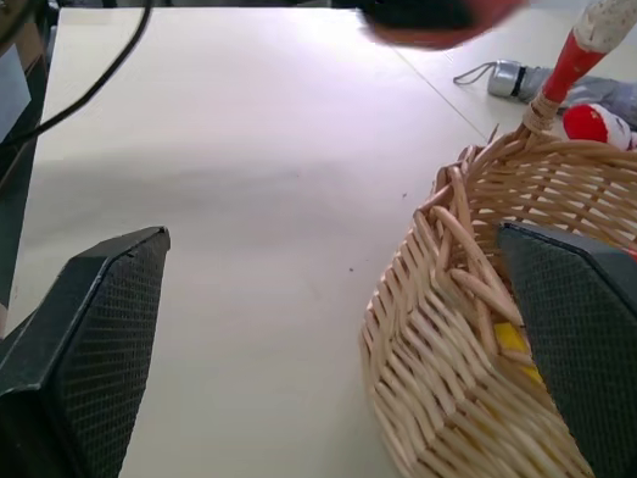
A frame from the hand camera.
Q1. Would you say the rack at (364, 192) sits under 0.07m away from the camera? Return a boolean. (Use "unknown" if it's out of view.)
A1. unknown

Q2. So how far away from us is the surface at (613, 451) in this picture in meters? Answer in a sentence.
A2. The surface at (613, 451) sits about 0.070m away.

Q3. Depth to the surface at (457, 189), please. In meters, please. Tell me briefly.
A3. 0.198m or so.

Q4. please estimate depth for the basket wall at (481, 377)
In meters, please. Tell me briefly. (Use "unknown" if it's out of view.)
A4. 0.159m from the camera.

